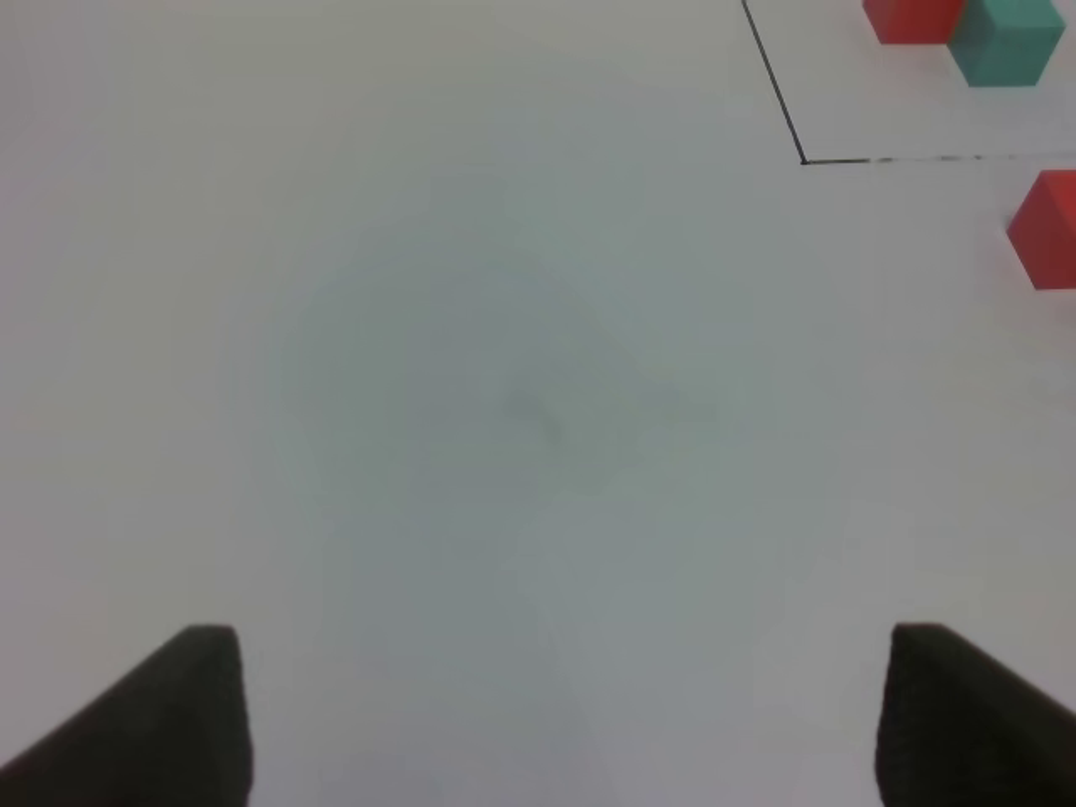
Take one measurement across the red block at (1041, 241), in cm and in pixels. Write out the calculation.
Actual size ≈ 5.0 cm
Edges: (1041, 172), (1041, 290)
Apparent size = 290 - 172 = 118 px
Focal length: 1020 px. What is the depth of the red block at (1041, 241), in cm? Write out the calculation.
Distance from the camera = focal length · actual size / apparent size = 1020 · 5.0 / 118 = 43.2 cm
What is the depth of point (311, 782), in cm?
31.3
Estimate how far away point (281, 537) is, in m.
0.36
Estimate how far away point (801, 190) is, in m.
0.47
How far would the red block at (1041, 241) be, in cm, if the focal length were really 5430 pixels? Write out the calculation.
Distance from the camera = focal length · actual size / apparent size = 5430 · 5.0 / 118 = 230.1 cm
